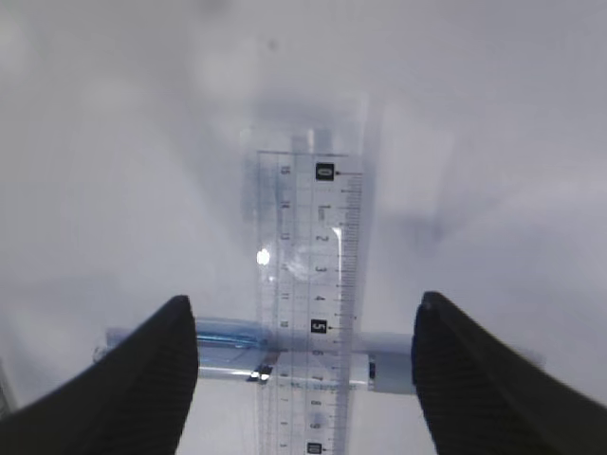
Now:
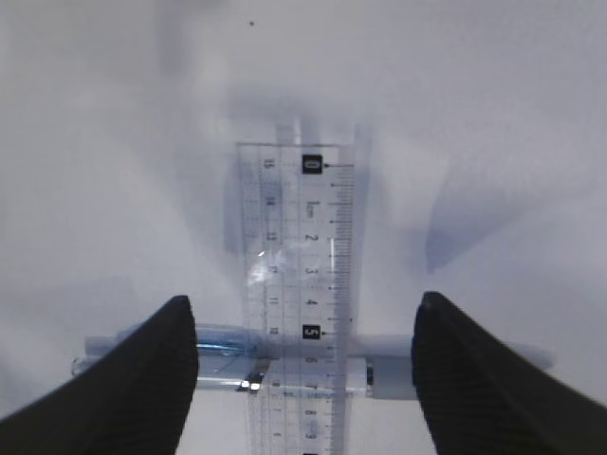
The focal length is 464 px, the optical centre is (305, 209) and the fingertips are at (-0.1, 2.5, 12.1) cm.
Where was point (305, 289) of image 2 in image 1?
[315, 285]
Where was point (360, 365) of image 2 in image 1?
[363, 360]
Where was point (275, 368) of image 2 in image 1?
[284, 360]
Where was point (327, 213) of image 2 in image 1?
[337, 216]
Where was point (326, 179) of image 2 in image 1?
[337, 185]
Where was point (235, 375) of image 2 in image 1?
[246, 366]
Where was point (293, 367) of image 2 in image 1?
[301, 359]
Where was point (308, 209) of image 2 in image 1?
[320, 213]
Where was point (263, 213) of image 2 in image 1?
[278, 215]
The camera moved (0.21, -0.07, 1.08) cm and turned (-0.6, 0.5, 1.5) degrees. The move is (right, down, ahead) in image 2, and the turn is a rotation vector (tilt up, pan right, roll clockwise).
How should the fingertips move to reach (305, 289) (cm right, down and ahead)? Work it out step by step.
Same point in image 1: (315, 285)
Lens distortion: small
Corrected for the turn = (315, 285) rotated by (0.6, -0.5, -1.5) degrees = (313, 280)
Parallax in y = 280 - 289 = -9 px, too small to triangulate
Depth: about 12.6 cm
Right of the camera = (x - centre x) * depth / focal length = (305 - 305) * 12.6 / 464 = 0.0 cm
Down from the camera = (y - centre y) * depth / focal length = (289 - 209) * 12.6 / 464 = 2.2 cm
From the fingertips = (right, down, depth) - fingertips = (0.0, 2.2, 12.6) - (-0.1, 2.5, 12.1) = (0.1, -0.3, 0.5) cm
If I closed now, would that point be between the fingertips? maybe
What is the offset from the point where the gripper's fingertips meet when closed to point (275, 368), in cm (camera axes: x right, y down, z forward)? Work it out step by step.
Same point in image 1: (284, 360)
Lens distortion: small
Corrected for the turn = (284, 360) rotated by (0.6, -0.5, -1.5) degrees = (284, 355)
Parallax in y = 355 - 368 = -13 px
Pixels from centre = 355 - 209 = 146 px
Depth = (focal length * move down - pixels from centre * move ahead) / parallax = (464 * (-0.07) - 146 * 1.08) / (-13) = (-32.48 - 157.68) / (-13) = -190.16 / (-13) = 14.6 cm
Right of the camera = (x - centre x) * depth / focal length = (275 - 305) * 14.6 / 464 = -0.9 cm
Down from the camera = (y - centre y) * depth / focal length = (368 - 209) * 14.6 / 464 = 5.0 cm
From the fingertips = (right, down, depth) - fingertips = (-0.9, 5.0, 14.6) - (-0.1, 2.5, 12.1) = (-0.8, 2.5, 2.5) cm
If I closed now, would that point be between the fingertips? no
